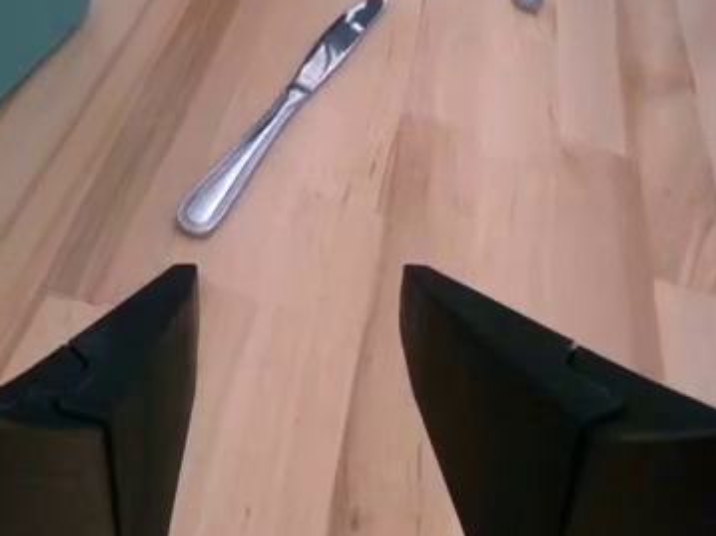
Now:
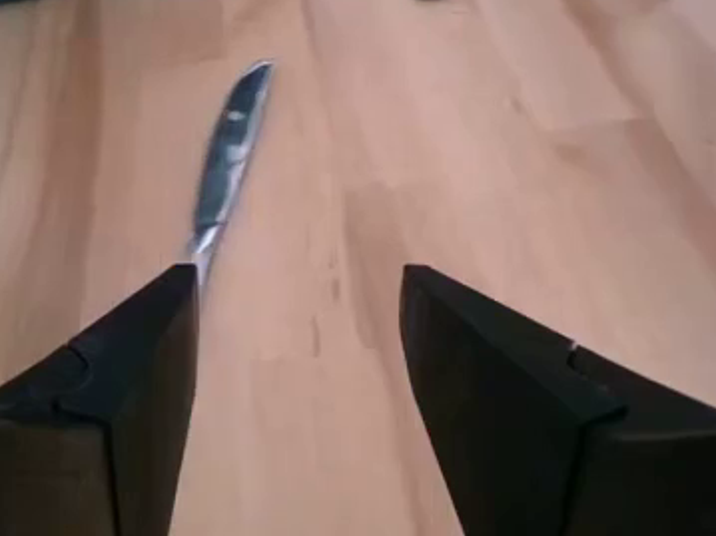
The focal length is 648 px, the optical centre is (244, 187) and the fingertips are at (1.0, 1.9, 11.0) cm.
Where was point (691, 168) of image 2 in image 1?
[645, 204]
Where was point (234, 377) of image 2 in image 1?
[284, 190]
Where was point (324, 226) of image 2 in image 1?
[381, 125]
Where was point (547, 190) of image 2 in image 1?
[544, 173]
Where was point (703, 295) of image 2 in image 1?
[609, 280]
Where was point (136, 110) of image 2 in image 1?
out of view
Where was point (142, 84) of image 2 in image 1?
out of view
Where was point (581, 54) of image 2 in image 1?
[612, 100]
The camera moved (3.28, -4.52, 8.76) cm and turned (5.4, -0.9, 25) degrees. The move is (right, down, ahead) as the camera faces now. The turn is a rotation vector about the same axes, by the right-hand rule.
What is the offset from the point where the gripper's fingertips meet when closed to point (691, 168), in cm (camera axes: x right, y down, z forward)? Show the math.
Same point in image 1: (645, 204)
Lens distortion: small
With the camera's turn undone = (645, 204) rotated by (-5.4, 0.9, -25) degrees = (639, 89)
Shift in y = 89 - 168 = -79 px
Pixels from centre = 89 - 187 = -98 px
Depth = (focal length * move down - pixels from centre * move ahead) / shift = (648 * (-4.52) - (-98) * 8.76) / (-79) = (-2928.96 - (-858.48)) / (-79) = -2070.48 / (-79) = 26.2 cm
Right of the camera ~ 18.3 cm
Down from the camera ~ -0.8 cm
Offset = (right, down, depth) - fingertips = (18.3, -0.8, 26.2) - (1.0, 1.9, 11.0) = (17.3, -2.7, 15.2) cm
Between the fingers? no
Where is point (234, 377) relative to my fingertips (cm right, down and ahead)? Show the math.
Same point in image 1: (284, 190)
Lens distortion: small
With the camera's turn undone = (284, 190) rotated by (-5.4, 0.9, -25) degrees = (305, 230)
Shift in y = 230 - 377 = -147 px
Pixels from centre = 230 - 187 = 43 px
Depth = (focal length * move down - pixels from centre * move ahead) / shift = (648 * (-4.52) - 43 * 8.76) / (-147) = (-2928.96 - 376.68) / (-147) = -3305.64 / (-147) = 22.5 cm
Right of the camera = (x - centre x) * depth / focal length = (234 - 244) * 22.5 / 648 = -0.3 cm
Down from the camera = (y - centre y) * depth / focal length = (377 - 187) * 22.5 / 648 = 6.6 cm
Offset = (right, down, depth) - fingertips = (-0.3, 6.6, 22.5) - (1.0, 1.9, 11.0) = (-1.3, 4.7, 11.5) cm
Between the fingers? no
